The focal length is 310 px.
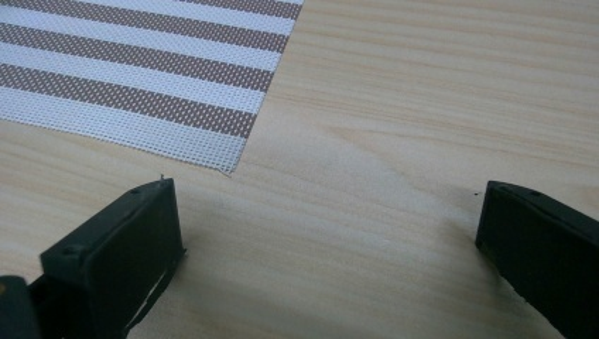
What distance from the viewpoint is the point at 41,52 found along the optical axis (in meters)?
0.136

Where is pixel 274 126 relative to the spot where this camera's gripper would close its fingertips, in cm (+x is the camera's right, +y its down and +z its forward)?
(-1.8, -2.5, 0.6)

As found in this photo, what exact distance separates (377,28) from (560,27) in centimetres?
8.4

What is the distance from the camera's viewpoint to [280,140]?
115 mm

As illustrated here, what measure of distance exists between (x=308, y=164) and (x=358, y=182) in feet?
0.061

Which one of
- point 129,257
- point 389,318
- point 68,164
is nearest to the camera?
point 129,257

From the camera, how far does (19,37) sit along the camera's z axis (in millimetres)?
140

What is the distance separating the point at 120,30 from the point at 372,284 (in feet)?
0.505

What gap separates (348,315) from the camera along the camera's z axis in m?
0.089

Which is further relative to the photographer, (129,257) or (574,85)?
(574,85)

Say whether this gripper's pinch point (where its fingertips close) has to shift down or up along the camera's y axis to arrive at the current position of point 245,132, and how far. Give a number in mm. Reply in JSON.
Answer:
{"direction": "up", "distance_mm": 23}

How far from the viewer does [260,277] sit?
9.4cm

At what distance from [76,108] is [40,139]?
1.7 cm

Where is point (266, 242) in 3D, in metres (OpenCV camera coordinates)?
(-0.010, 0.023, 0.099)

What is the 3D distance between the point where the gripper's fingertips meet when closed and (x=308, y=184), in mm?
8

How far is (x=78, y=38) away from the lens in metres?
0.140

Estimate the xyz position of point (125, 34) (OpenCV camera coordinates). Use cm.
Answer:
(-8.0, -6.3, 14.1)

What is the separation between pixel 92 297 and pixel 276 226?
0.055 meters

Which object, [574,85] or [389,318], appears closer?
[389,318]

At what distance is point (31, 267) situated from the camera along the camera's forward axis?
95 mm

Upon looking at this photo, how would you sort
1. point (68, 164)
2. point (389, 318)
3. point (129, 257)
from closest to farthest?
point (129, 257)
point (389, 318)
point (68, 164)

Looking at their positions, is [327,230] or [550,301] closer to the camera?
[550,301]

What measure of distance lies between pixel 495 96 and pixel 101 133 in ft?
0.516

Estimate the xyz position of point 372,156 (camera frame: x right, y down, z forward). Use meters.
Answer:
(0.027, -0.005, 0.113)

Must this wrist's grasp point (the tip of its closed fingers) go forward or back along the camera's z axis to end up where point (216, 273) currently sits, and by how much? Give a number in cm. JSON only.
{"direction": "back", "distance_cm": 1.8}

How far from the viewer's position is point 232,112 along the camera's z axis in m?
0.121

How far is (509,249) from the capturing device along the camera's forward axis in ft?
0.249
